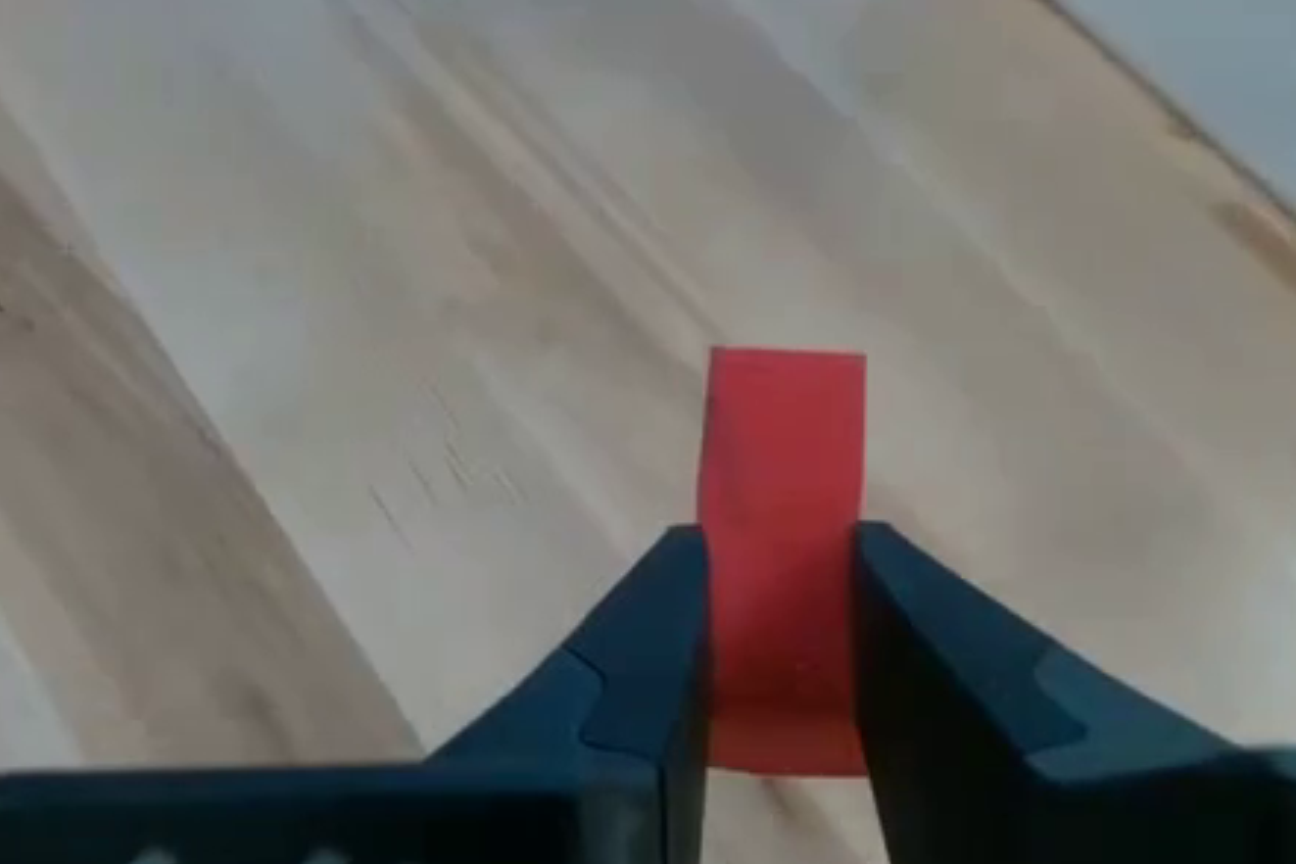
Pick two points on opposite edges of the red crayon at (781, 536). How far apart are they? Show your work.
Real span ≈ 4.6 cm
Edges: (781, 351), (781, 774)
Span in pixels = 774 - 351 = 423 px
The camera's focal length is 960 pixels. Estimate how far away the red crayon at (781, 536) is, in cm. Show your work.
Depth = focal length * real span / span in pixels = 960 * 4.6 / 423 = 10.4 cm
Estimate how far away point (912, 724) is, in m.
0.079
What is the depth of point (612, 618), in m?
0.080
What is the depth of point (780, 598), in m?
0.100
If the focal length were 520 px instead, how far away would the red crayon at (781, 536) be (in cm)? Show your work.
Depth = focal length * real span / span in pixels = 520 * 4.6 / 423 = 5.7 cm
